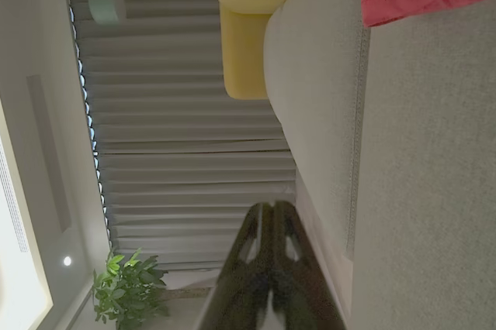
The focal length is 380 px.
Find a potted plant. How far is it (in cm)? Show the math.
Position in the image: (128, 285)
Edges: (93, 302), (161, 294)
Size in the image = √((161 - 93)² + (302 - 294)²) = 68 px
True size ≈ 58.7 cm
Distance = focal length × true size / size in the image = 380 × 58.7 / 68 = 328.0 cm
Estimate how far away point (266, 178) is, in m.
3.910
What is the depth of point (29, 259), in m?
3.187
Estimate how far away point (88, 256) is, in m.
4.159
